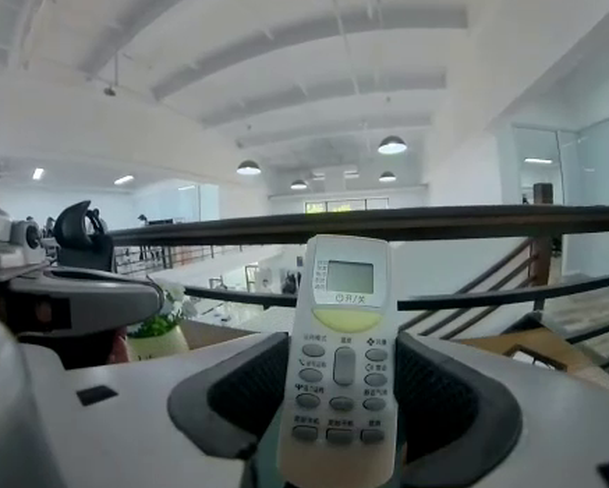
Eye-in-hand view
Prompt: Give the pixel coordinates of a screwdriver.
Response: The camera can't see the screwdriver from here.

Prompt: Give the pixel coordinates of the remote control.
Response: column 340, row 363

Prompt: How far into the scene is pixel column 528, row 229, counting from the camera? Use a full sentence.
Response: The distance from the camera to pixel column 528, row 229 is 1.1 feet.

